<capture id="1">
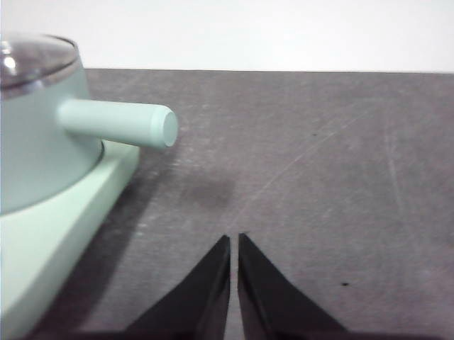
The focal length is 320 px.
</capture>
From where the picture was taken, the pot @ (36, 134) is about 22.4 centimetres away.
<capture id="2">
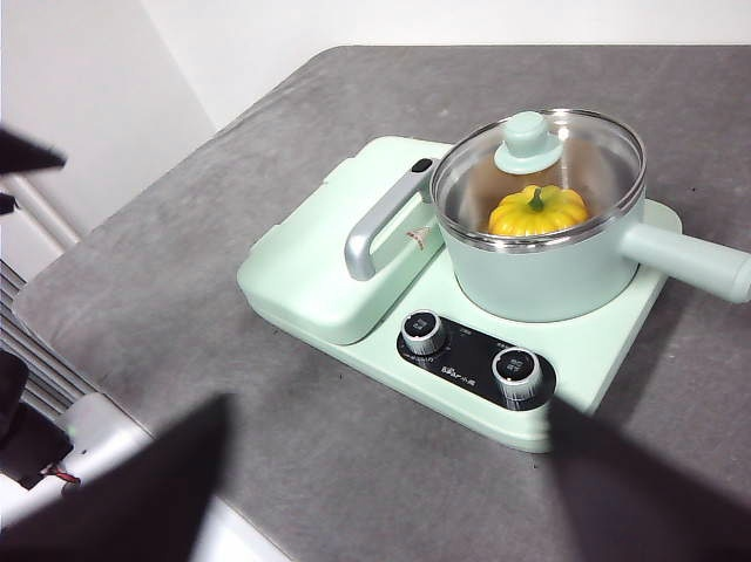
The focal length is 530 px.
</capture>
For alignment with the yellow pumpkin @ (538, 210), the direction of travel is right.
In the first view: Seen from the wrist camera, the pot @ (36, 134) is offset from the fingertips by 13.7 centimetres left.
